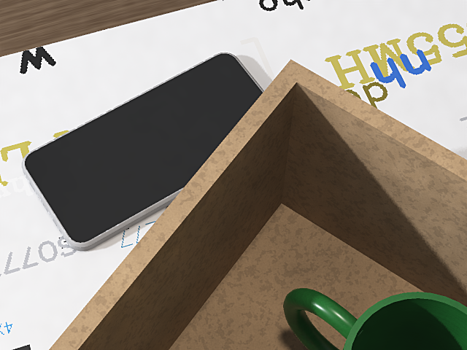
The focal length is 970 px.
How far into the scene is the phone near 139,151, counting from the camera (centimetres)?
54.0
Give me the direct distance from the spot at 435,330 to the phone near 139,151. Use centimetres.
19.4
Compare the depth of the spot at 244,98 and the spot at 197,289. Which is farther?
spot at 244,98
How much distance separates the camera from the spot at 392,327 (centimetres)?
44.7
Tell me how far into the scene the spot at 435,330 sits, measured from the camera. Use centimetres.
44.3
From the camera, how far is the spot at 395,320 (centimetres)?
43.9
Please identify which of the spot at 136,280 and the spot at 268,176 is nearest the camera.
spot at 136,280
